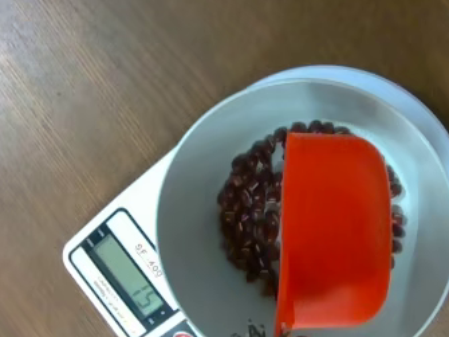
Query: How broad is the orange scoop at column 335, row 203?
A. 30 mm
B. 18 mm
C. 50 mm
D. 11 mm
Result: A. 30 mm
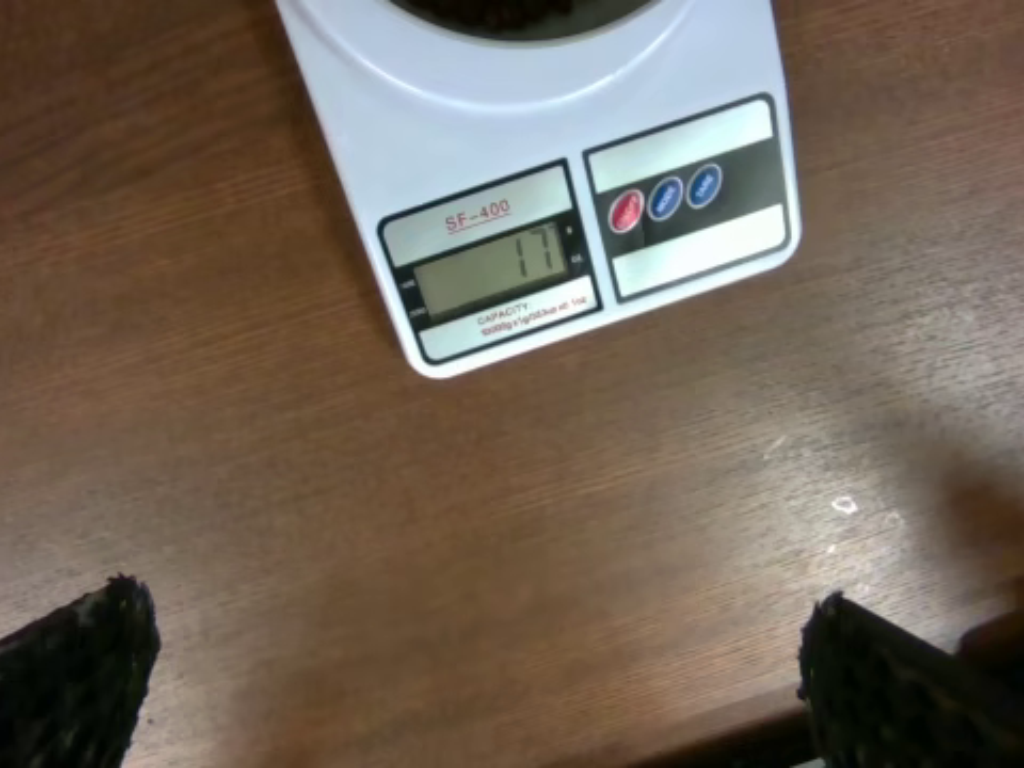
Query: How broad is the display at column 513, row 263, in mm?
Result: 19 mm
